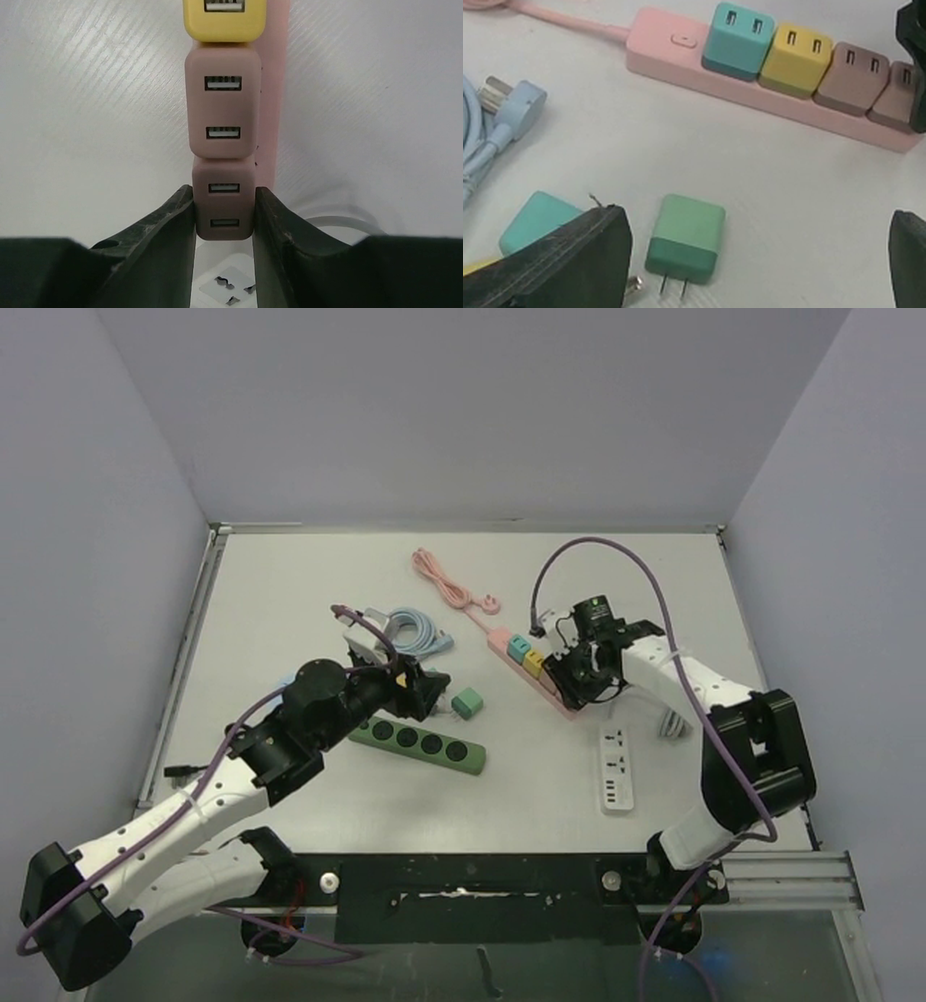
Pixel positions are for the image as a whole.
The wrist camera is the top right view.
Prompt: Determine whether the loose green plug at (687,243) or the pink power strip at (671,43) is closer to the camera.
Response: The loose green plug

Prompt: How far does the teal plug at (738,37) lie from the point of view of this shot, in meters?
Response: 0.385 meters

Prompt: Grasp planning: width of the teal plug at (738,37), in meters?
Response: 0.039 meters

